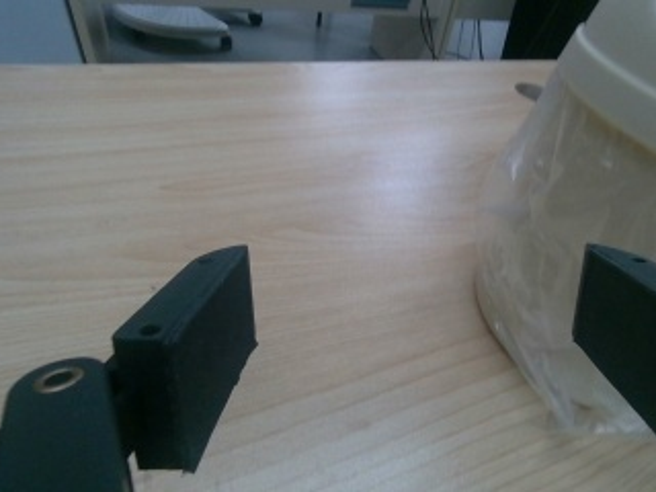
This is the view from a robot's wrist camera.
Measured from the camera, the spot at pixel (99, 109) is 0.346 metres away.
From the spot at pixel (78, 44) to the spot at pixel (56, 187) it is 1.288 metres.
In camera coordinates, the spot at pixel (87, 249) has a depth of 0.245 metres.
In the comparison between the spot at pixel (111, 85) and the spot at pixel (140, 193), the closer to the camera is the spot at pixel (140, 193).
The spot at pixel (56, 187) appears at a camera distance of 0.278 metres.
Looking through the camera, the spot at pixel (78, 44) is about 1.318 metres away.
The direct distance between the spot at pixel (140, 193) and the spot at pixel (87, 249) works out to 0.050 metres.
